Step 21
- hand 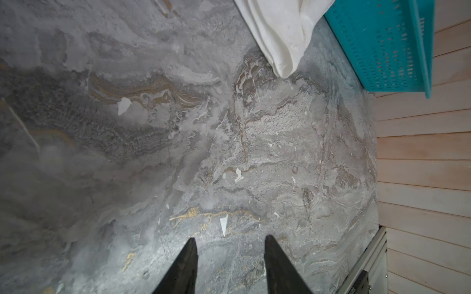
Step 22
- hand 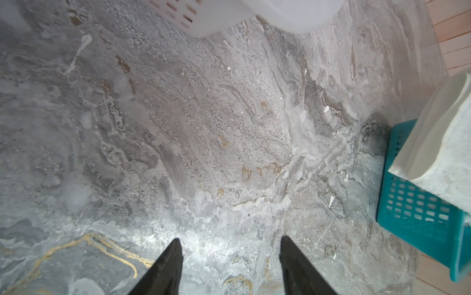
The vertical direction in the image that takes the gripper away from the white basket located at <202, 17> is down.
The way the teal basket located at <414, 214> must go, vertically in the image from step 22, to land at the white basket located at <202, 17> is up.
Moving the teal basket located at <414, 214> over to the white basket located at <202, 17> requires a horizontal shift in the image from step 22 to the left.
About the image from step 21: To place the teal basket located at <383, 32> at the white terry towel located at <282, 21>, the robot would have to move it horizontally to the left in the image.
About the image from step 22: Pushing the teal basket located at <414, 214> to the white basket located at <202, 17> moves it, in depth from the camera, closer
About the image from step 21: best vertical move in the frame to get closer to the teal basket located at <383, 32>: up
